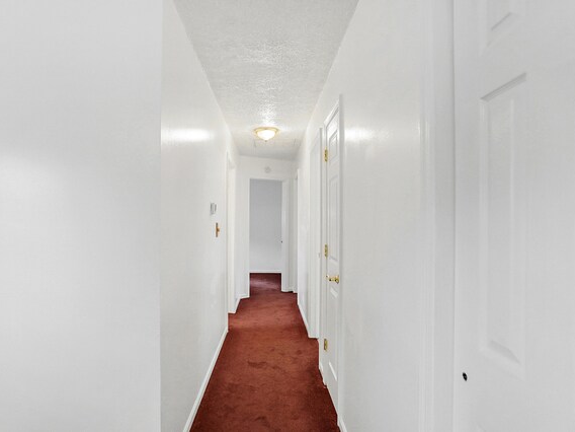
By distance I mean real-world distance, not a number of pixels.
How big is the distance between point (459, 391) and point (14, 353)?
5.61 ft

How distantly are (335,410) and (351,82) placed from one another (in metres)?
2.15

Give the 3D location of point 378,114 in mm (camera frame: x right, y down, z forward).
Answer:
(397, -449, 1382)

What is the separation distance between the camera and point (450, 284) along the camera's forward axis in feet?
3.01

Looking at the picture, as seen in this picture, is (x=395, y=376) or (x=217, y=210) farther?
(x=217, y=210)

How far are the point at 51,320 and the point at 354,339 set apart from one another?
4.85ft

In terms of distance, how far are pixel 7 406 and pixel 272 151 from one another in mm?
4252

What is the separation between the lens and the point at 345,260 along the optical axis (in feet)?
6.33

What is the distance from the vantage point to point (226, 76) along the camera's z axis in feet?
8.03

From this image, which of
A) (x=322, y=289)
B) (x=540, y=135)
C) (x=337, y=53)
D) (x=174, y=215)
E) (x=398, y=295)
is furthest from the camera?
(x=322, y=289)

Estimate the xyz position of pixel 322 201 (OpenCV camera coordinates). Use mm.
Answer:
(310, -133, 2807)

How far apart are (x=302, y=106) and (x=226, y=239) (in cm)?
172

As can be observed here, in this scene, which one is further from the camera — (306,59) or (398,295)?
(306,59)

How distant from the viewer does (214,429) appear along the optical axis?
75.7 inches

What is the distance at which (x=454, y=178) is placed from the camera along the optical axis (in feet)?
3.01

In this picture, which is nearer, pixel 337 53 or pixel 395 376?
pixel 395 376

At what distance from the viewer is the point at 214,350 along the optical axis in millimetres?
2819

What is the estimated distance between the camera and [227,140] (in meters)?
3.67

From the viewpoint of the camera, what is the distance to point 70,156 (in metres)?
1.33

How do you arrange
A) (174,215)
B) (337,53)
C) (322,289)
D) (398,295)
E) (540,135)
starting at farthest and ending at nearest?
(322,289) > (337,53) > (174,215) > (398,295) > (540,135)

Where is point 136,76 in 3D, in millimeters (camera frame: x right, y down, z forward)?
(-700, -643, 1398)

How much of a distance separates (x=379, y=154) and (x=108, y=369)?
1535 mm

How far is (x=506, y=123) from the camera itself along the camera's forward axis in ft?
2.38
